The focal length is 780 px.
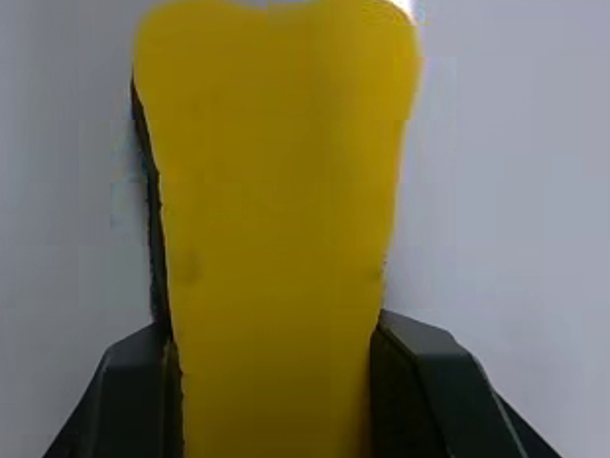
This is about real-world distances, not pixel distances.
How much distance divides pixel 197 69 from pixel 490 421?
4.9 cm

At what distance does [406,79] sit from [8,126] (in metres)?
0.054

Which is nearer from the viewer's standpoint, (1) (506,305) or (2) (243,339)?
(2) (243,339)

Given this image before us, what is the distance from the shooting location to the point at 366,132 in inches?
3.60

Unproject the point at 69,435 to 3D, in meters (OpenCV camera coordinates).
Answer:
(-0.022, 0.020, 0.070)

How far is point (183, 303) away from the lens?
8.6 centimetres

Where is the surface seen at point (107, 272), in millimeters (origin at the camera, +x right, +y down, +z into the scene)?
(-28, 6, 107)

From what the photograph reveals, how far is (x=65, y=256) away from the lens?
0.106 metres

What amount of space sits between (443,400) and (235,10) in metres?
0.049

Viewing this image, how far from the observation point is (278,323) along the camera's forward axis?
8.6 cm

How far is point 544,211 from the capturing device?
0.392 ft

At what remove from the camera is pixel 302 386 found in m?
0.087

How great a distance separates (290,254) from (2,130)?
0.155 feet

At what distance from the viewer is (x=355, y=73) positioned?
0.296 ft

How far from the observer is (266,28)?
90mm

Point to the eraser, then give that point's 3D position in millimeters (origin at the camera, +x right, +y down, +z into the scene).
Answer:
(274, 258), at (-4, 3, 87)
